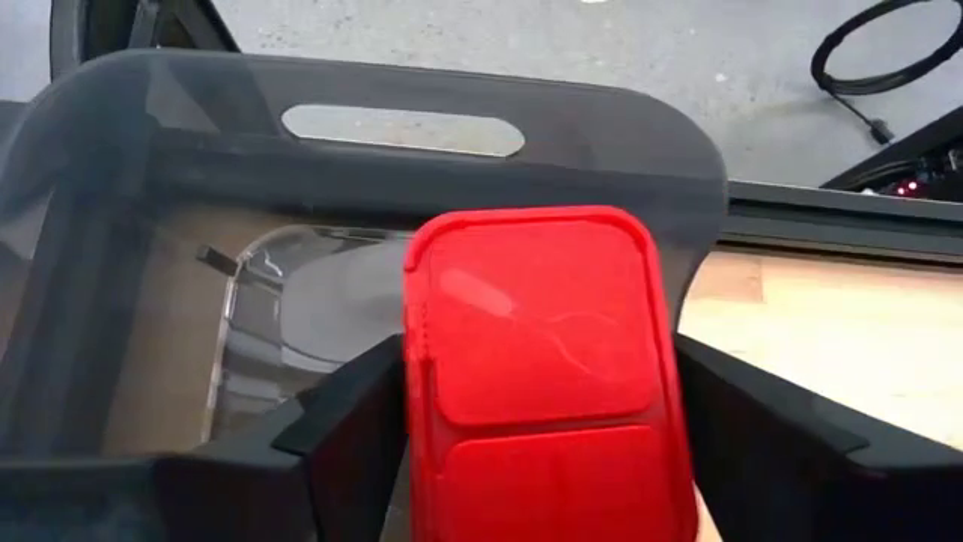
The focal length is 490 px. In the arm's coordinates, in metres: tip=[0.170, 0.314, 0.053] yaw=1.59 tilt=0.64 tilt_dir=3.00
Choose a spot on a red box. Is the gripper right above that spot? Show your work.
Red box: at (537, 362)
Going straight down, the gripper lands at: (530, 361)
Error right in the picture: about -0.005 m
Error up in the picture: about -0.003 m
Picture right, in the arm's axes = (cos(yaw), sin(yaw)) = (cos(1.59), sin(1.59)) = (-0.019, 1.000)
Picture up, in the arm's axes = (-sin(yaw), cos(yaw)) = (-1.000, -0.019)
Move = error right * picture right + error up * picture up = -0.005 * (-0.019, 1.000) + (-0.003) * (-1.000, -0.019) = (0.003, -0.005) m
New position = tip + move = (0.170, 0.314) + (0.003, -0.005) = (0.173, 0.309) m
Distance to move = sqrt(0.003^2 + (-0.005)^2) = 0.006 m
Lined up (within 0.02 m)? 0.006 < 0.02, so yes
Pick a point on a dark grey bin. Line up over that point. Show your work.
Dark grey bin: at (151, 196)
Going straight down, the gripper lands at: (530, 361)
Error right in the picture: about -0.113 m
Error up in the picture: about 0.055 m
Picture right, in the arm's axes = (cos(yaw), sin(yaw)) = (cos(1.59), sin(1.59)) = (-0.019, 1.000)
Picture up, in the arm's axes = (-sin(yaw), cos(yaw)) = (-1.000, -0.019)
Move = error right * picture right + error up * picture up = -0.113 * (-0.019, 1.000) + 0.055 * (-1.000, -0.019) = (-0.053, -0.114) m
New position = tip + move = (0.170, 0.314) + (-0.053, -0.114) = (0.117, 0.200) m
Distance to move = sqrt((-0.053)^2 + (-0.114)^2) = 0.126 m
Lined up before moving (within 0.02 m)? 0.126 >= 0.02, so no
